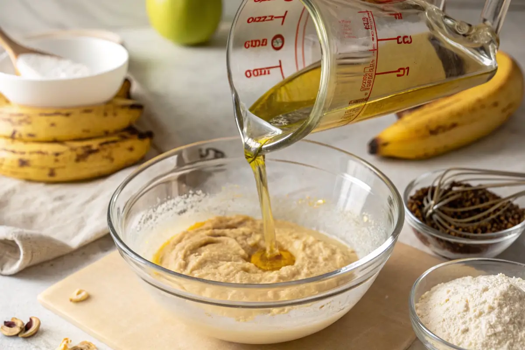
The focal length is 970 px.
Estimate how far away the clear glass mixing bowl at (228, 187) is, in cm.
79.8
